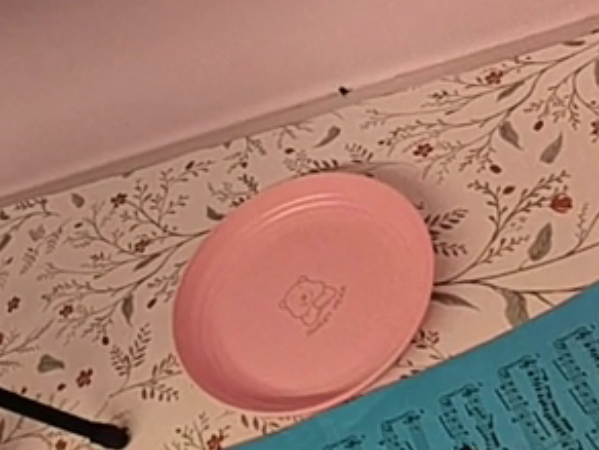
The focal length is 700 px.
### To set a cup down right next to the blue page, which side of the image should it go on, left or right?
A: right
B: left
A: right

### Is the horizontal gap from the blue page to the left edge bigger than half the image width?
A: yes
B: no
A: yes

